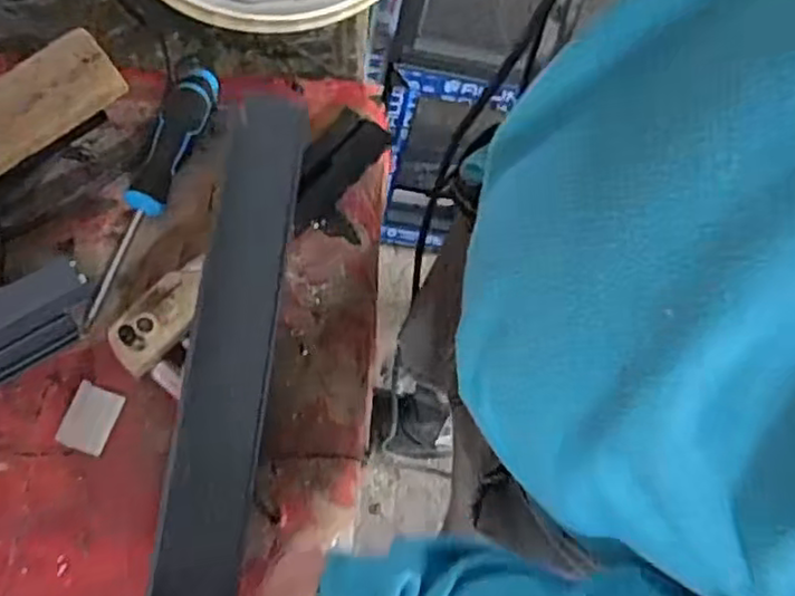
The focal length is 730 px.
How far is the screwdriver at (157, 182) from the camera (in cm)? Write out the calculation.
Opposite edges: (209, 70), (83, 322)
True size parallel to the image plane ≈ 19.7 cm
Size in pixels = √((209 - 83)² + (322 - 70)²) = 282 px
Distance from the camera = focal length × true size / size in pixels = 730 × 19.7 / 282 = 51.0 cm
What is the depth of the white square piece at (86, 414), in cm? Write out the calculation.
Opposite edges: (104, 388), (74, 452)
True size parallel to the image plane ≈ 4.6 cm
Size in pixels = √((104 - 74)² + (452 - 388)²) = 71 px
Distance from the camera = focal length × true size / size in pixels = 730 × 4.6 / 71 = 47.3 cm
